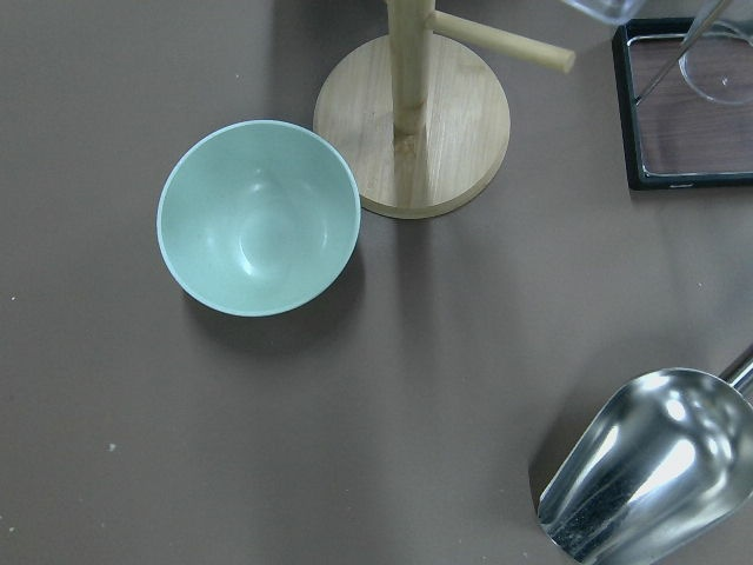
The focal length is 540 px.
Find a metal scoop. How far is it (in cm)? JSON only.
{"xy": [660, 467], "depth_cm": 34.9}
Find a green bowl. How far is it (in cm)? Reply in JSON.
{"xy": [260, 208], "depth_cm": 40.7}
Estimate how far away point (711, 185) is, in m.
0.407
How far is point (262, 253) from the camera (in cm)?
40.3
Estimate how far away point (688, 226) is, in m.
0.405
